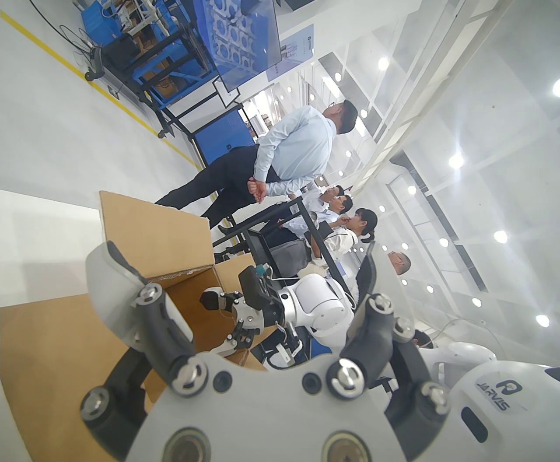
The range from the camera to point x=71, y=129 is 126.7 cm.
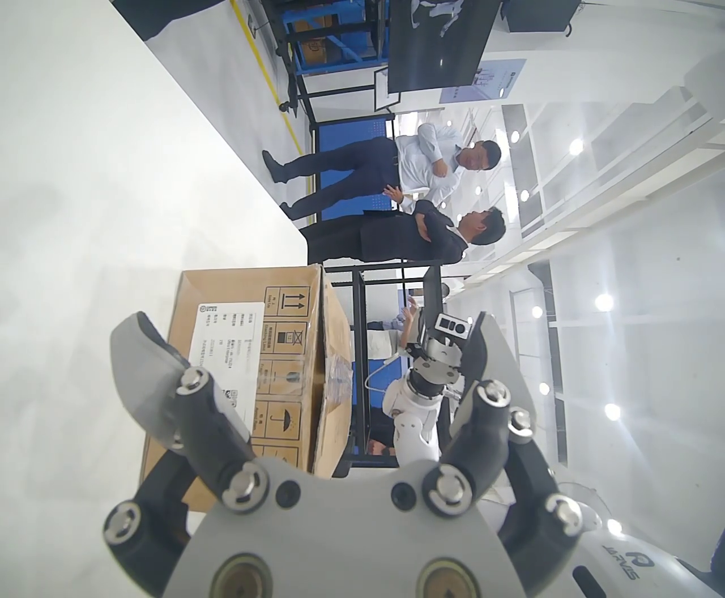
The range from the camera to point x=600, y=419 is 424.4 cm.
